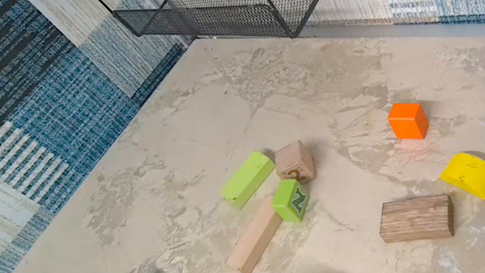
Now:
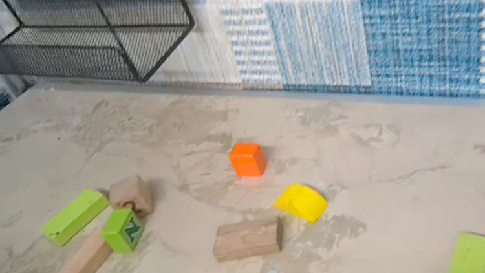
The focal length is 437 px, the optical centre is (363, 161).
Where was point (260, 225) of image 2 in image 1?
[428, 205]
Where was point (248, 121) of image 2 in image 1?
[404, 68]
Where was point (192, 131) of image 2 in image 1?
[345, 82]
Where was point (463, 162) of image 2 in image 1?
out of view
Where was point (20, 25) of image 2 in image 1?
out of view
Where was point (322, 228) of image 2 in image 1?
out of view
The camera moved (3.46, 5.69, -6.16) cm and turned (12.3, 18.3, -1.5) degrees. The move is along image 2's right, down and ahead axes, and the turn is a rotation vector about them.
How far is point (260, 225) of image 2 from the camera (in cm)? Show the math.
Same point in image 1: (428, 205)
Lens distortion: small
Without the rotation = (428, 205) rotated by (-12.3, -18.3, 1.5) degrees = (284, 305)
Shift in y = 305 - 225 = 80 px
Pixels from centre = 305 - 161 = 144 px
Depth = (focal length · move down - pixels from centre · move ahead) / shift = (437 · 5.69 - 144 · (-6.16)) / 80 = (2486.53 - (-887.04)) / 80 = 3373.57 / 80 = 42.2 cm
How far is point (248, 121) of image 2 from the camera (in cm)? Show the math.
Same point in image 1: (404, 68)
Lens distortion: small, but non-square pixels can throw off triangulation
Depth by eye ≈ 56.5 cm
